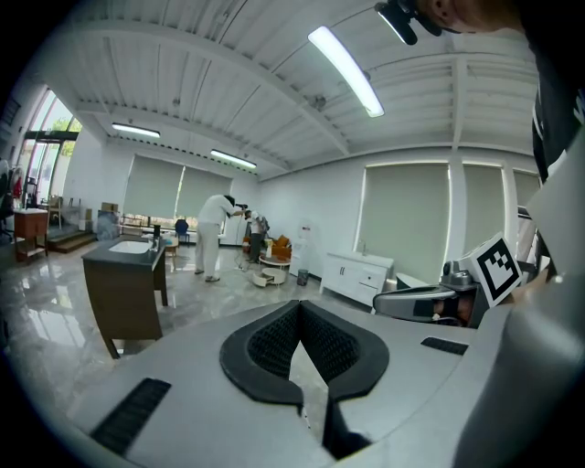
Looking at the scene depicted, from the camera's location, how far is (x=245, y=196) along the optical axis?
4883mm

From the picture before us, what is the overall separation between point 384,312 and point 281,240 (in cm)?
364.5

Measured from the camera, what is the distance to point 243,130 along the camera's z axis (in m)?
2.370

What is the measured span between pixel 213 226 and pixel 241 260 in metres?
1.826

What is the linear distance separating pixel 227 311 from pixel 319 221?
2.514 meters

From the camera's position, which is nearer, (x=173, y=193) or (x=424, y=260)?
(x=424, y=260)

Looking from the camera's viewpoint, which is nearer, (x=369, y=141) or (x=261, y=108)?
(x=261, y=108)

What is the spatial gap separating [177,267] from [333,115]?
3.782 meters

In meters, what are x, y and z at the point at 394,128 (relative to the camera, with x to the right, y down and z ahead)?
(1.564, -1.722, 1.660)

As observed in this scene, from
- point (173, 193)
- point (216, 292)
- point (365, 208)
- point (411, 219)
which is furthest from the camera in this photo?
point (173, 193)

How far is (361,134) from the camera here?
6.749 ft

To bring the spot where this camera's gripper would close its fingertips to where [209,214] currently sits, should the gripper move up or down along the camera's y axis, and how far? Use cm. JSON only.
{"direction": "up", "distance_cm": 35.5}

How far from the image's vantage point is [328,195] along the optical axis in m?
3.067

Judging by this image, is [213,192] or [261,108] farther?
[213,192]

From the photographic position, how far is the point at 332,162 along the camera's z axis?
3068mm

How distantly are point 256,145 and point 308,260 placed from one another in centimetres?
306.7

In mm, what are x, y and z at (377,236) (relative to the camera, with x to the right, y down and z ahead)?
(1468, 39, 2356)

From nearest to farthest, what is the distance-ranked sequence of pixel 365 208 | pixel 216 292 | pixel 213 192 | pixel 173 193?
pixel 216 292 → pixel 365 208 → pixel 173 193 → pixel 213 192

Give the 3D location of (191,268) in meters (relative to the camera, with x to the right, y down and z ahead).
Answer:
(-2.050, 0.658, 2.260)

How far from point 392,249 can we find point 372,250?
0.364m

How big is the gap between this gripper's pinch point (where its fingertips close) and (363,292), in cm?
212.2

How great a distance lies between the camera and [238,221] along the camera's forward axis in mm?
4907

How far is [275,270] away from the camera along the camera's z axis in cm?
266.6

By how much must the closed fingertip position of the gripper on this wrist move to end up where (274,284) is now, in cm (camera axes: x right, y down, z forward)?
(-43.0, 86.5, 230.9)

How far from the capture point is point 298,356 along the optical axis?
38.20 inches

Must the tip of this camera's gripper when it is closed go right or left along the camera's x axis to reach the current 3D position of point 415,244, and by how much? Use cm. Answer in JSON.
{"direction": "right", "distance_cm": 193.7}

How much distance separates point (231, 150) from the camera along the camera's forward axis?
3256 millimetres
